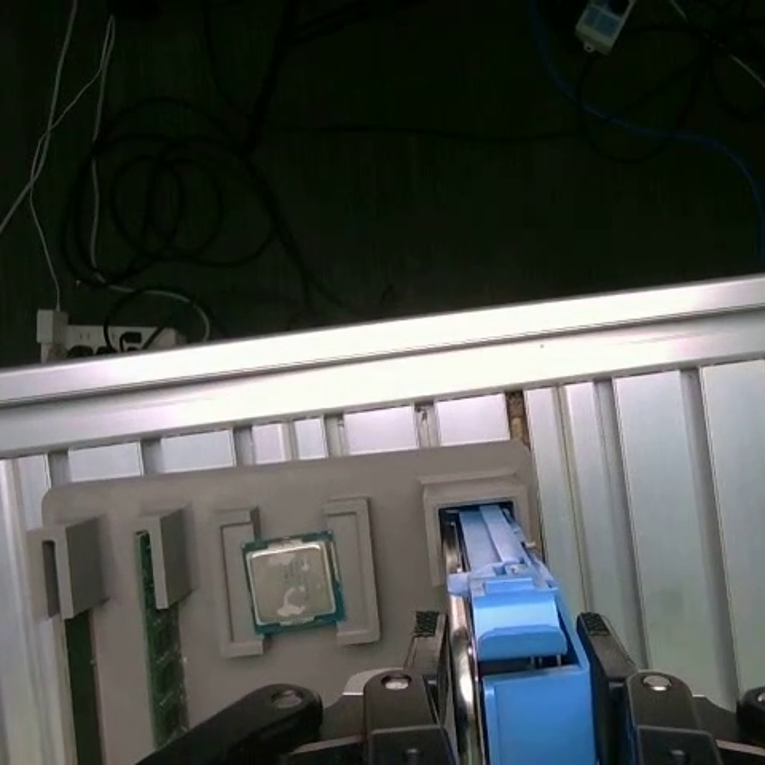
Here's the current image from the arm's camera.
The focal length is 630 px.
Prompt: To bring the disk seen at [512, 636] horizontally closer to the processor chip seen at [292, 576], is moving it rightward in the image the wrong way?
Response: yes

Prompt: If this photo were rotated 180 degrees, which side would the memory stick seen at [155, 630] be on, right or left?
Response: right

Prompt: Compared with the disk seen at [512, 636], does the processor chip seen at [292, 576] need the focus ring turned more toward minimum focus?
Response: no

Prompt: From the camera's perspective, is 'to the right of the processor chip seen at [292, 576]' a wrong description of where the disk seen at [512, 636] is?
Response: no

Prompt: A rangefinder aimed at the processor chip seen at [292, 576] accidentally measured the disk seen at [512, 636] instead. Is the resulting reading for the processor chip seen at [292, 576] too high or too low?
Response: too low

